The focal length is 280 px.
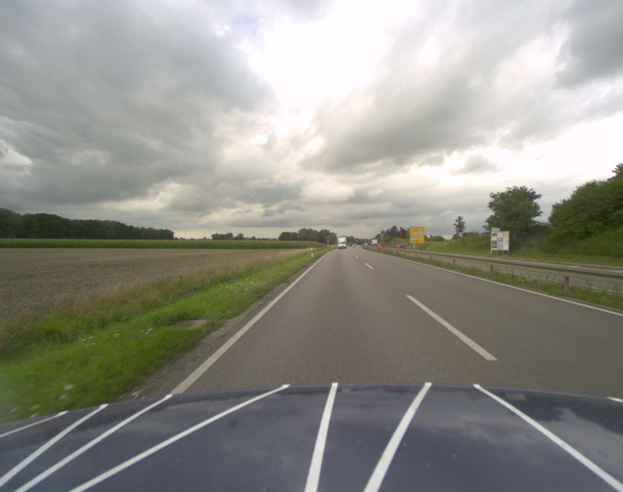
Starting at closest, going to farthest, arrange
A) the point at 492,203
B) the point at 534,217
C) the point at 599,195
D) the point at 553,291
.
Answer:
the point at 553,291 → the point at 599,195 → the point at 534,217 → the point at 492,203

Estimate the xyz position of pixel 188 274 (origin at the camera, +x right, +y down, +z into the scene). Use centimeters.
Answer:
(-539, 127, 1285)

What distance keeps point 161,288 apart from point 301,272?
24.4ft

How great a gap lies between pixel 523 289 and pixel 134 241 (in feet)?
250

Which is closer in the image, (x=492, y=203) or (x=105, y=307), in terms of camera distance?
(x=105, y=307)

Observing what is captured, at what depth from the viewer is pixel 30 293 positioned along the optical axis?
337 inches

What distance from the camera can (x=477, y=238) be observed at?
50781 millimetres

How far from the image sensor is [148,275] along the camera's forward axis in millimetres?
12281

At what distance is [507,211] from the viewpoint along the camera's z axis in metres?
36.0

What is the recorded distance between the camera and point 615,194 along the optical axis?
81.7ft

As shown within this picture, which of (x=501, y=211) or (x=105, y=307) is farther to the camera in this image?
(x=501, y=211)

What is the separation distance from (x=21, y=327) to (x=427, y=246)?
241 feet

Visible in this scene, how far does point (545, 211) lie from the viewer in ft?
122

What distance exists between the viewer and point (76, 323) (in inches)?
263

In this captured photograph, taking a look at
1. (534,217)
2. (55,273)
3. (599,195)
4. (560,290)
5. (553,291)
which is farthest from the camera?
(534,217)

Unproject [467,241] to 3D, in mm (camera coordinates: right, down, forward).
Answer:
(31506, -808, 52668)

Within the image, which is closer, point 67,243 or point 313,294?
point 313,294

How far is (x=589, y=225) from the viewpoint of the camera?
26.1m

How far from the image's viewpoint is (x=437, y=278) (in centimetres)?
1133

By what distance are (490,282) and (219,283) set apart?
11.5m

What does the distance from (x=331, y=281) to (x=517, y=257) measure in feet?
102

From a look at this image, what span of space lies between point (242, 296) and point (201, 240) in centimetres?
6621

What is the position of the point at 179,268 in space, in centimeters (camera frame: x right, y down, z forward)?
(-673, 118, 1499)
